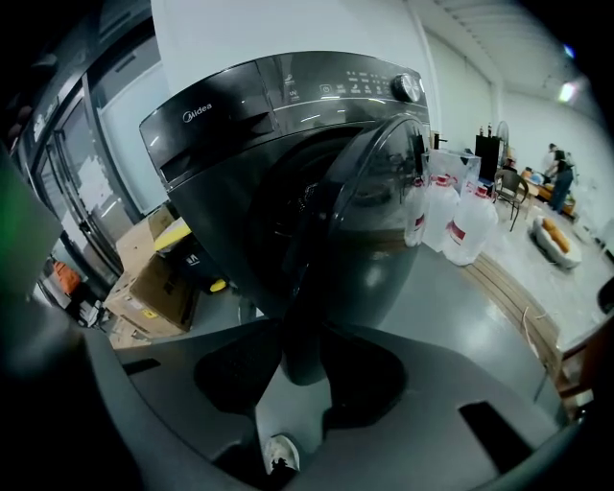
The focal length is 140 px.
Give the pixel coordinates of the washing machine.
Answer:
(240, 126)

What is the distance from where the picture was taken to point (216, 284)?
3.107 ft

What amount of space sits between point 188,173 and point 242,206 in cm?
10.2

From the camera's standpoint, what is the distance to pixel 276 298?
1.233ft

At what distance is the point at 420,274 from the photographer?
0.654 metres

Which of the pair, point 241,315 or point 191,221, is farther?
point 241,315

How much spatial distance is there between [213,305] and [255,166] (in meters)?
0.994

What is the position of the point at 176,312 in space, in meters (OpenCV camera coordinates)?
(-0.800, 0.394, 0.683)

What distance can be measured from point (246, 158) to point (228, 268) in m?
0.215

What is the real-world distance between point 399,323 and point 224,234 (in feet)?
2.338

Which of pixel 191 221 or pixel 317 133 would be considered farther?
pixel 191 221

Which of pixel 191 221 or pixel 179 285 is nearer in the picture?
pixel 191 221

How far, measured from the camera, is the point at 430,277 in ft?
2.048

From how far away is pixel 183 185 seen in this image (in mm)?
178

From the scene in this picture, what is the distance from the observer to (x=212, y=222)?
0.225 metres

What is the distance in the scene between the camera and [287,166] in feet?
0.670

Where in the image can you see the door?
(389,207)

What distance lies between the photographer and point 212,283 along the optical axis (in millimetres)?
949

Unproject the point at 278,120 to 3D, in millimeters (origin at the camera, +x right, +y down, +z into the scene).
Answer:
(-36, -182, 163)
